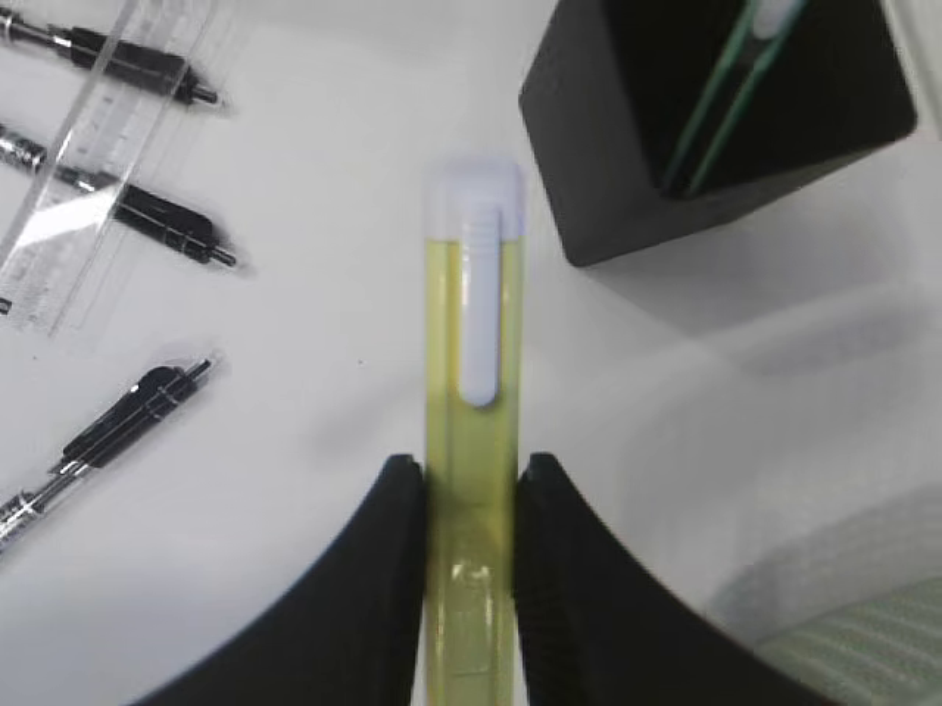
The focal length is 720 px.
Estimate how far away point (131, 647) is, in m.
0.255
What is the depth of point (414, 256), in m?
0.276
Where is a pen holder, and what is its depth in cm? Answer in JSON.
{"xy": [618, 163], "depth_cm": 19.8}
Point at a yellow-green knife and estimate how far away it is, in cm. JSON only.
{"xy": [471, 339], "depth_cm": 10.7}
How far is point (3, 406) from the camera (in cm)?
25.8
